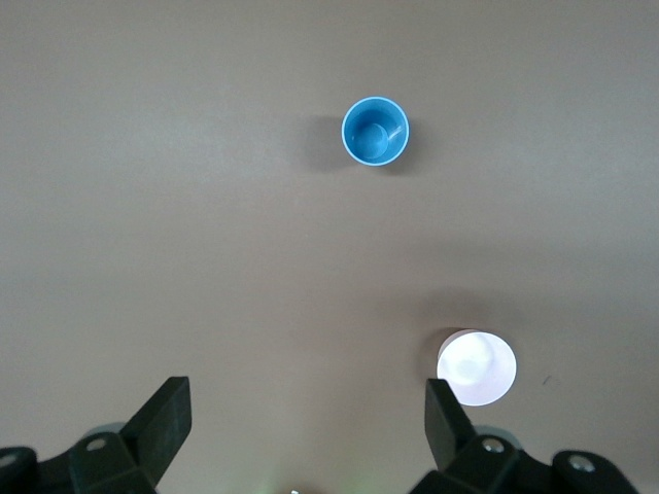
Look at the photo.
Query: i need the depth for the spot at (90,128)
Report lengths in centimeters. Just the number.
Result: 60.4
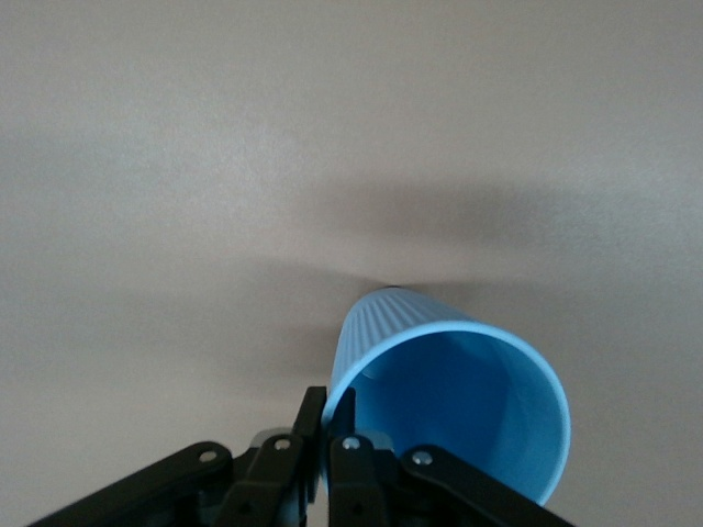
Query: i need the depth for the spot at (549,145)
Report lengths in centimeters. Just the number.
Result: 22.4
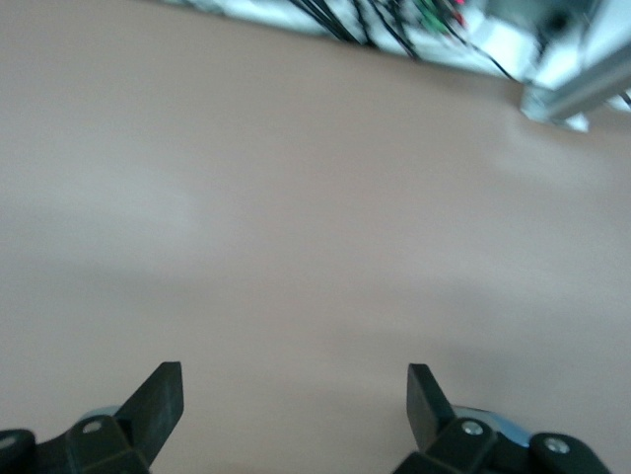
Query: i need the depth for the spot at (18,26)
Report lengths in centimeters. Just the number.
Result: 45.2
